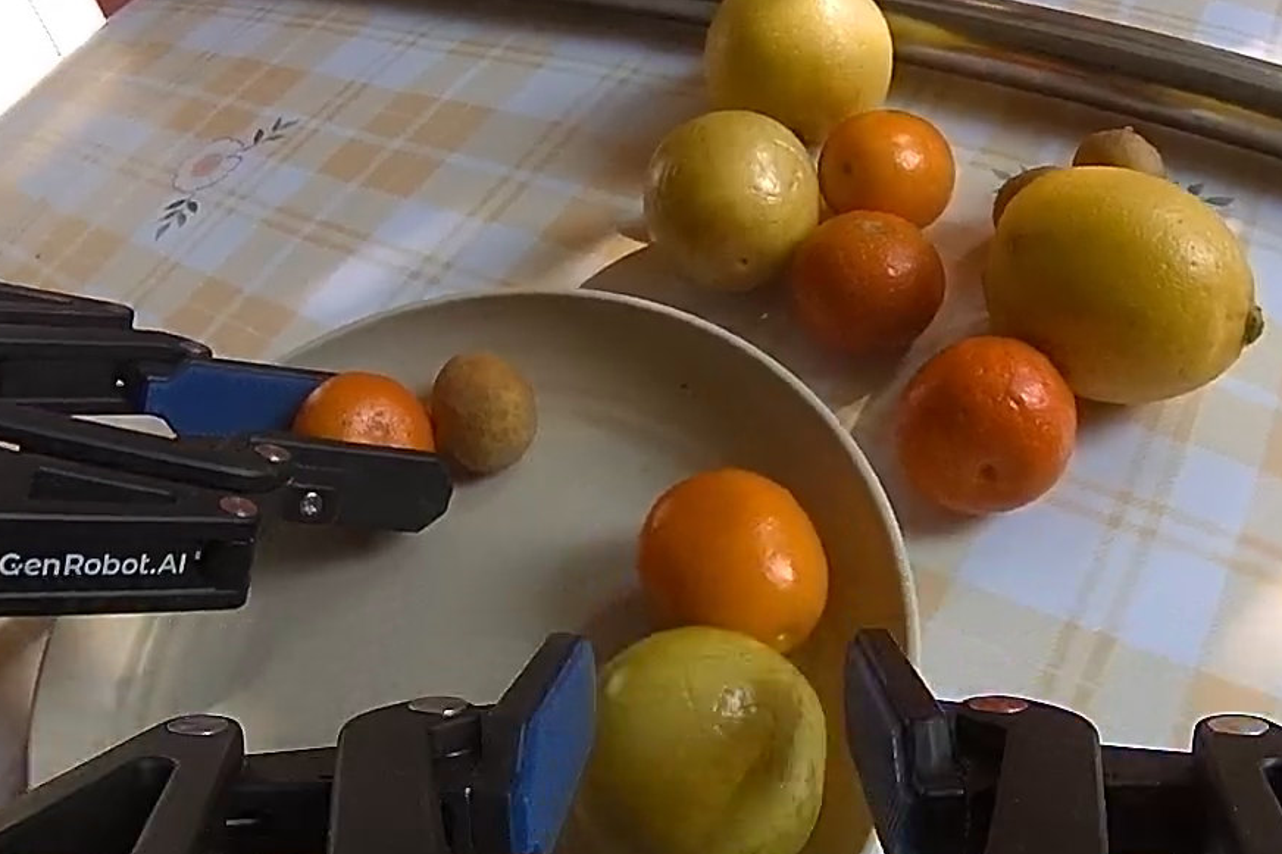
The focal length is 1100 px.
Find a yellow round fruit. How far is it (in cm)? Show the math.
Position in the image: (797, 44)
Edge pixels: (715, 15), (889, 82)
Size in pixels = sqrt((889 - 715)^2 + (82 - 15)^2) = 186 px
Real size: about 5.4 cm
Distance from the camera = focal length * real size / size in pixels = 1100 * 5.4 / 186 = 31.9 cm
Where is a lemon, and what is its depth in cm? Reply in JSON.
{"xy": [1107, 269], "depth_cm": 22.2}
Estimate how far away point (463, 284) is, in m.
0.318
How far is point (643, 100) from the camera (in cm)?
36.3
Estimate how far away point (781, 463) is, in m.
0.239
